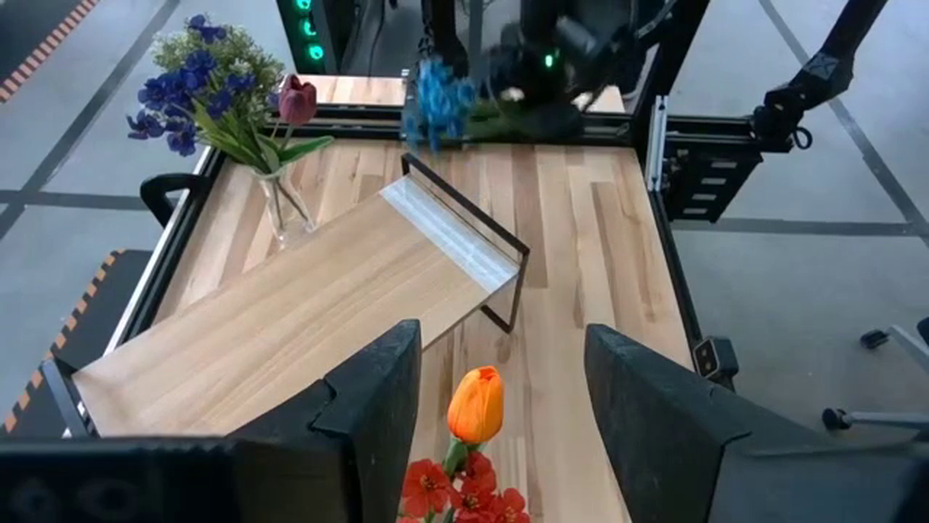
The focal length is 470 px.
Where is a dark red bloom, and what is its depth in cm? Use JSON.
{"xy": [298, 93], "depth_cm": 43.3}
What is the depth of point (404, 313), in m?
0.480
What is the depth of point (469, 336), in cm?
63.1
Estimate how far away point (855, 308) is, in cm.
168.1
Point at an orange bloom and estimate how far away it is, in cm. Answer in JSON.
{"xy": [475, 407], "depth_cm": 27.0}
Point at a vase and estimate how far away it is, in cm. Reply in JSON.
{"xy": [292, 220], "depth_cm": 72.2}
